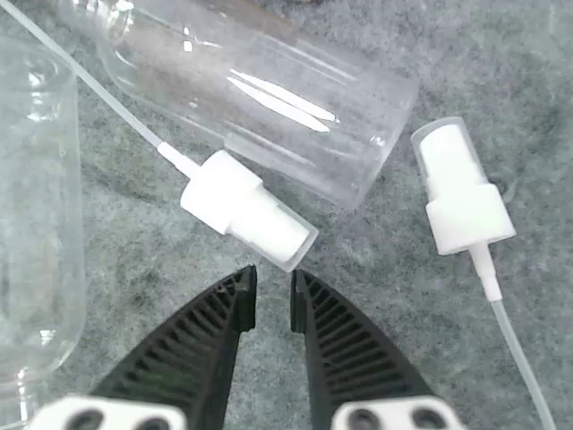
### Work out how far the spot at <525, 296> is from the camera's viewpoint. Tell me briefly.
About 0.150m.

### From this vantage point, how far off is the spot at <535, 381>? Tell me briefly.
The depth is 0.145m.

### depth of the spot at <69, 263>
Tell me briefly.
Estimated at 0.152m.

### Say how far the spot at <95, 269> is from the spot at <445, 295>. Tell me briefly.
I get 0.131m.

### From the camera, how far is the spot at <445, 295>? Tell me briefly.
Somewhere near 0.150m.

